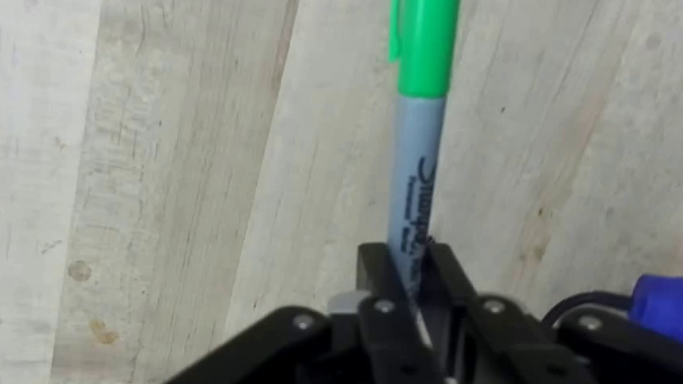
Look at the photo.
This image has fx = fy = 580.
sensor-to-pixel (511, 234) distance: 36 centimetres
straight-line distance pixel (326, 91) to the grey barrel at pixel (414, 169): 16 centimetres
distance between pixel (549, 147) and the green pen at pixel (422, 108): 22 centimetres
